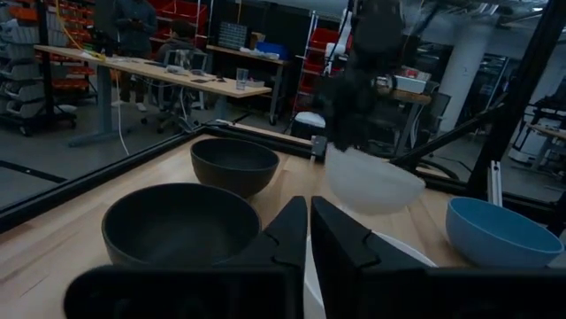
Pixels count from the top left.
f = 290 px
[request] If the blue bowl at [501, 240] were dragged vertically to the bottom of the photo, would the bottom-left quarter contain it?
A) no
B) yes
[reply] A
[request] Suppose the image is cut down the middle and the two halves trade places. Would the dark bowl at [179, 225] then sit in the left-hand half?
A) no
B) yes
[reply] A
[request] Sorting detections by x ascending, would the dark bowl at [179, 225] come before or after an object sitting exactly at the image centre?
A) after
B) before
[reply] B
